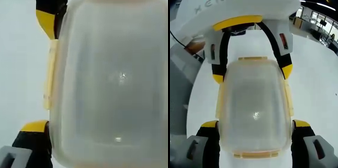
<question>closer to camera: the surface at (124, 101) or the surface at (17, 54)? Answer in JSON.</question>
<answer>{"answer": "surface at (124, 101)"}</answer>
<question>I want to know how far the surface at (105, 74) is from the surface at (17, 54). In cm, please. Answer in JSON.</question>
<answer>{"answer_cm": 18.2}</answer>
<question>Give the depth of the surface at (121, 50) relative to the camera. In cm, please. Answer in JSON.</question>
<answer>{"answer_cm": 15.3}</answer>
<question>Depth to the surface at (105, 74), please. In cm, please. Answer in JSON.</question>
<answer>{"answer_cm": 15.9}</answer>
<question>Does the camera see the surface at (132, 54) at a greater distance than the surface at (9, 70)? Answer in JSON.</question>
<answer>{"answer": false}</answer>
